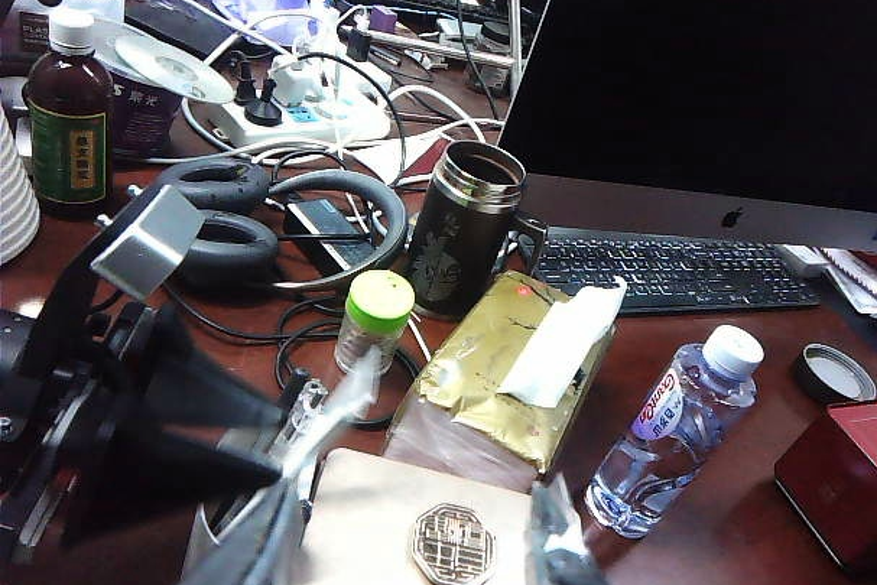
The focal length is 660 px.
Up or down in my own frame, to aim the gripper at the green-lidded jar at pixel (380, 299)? down
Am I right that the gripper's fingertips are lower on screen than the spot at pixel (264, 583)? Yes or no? no
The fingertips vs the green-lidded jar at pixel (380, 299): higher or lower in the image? lower
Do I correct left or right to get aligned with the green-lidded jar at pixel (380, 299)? left
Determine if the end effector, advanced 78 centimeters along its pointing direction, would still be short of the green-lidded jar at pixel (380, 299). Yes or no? no
